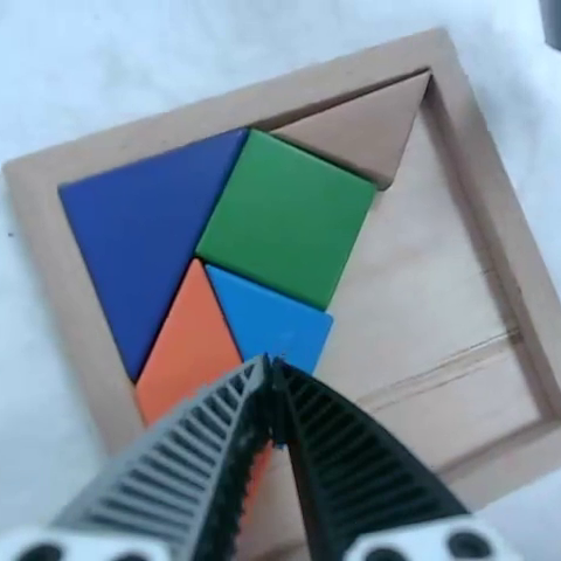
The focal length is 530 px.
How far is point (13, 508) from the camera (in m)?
0.13
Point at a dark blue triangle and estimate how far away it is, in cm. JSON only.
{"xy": [144, 240], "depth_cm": 13.2}
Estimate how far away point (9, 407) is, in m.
0.13
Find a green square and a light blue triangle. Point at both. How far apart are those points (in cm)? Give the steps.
Green square: pixel (289, 216), depth ≈ 13.8 cm
Light blue triangle: pixel (270, 318), depth ≈ 13.5 cm
Offset across the image ≈ 2.7 cm
Depth offset = 13.8 - 13.5 = 0.3 cm
Total distance = √(offset across the image² + depth offset²) = √(2.7² + 0.3²) = 2.7 cm
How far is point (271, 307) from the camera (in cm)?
13.5
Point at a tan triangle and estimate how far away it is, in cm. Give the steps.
Location: (360, 123)
Opposite edges: (349, 101), (383, 188)
Span in pixels = √((383 - 349)² + (188 - 101)²) = 93 px
Real span ≈ 2.5 cm
Distance from the camera = focal length × real span / span in pixels = 530 × 2.5 / 93 = 14.2 cm
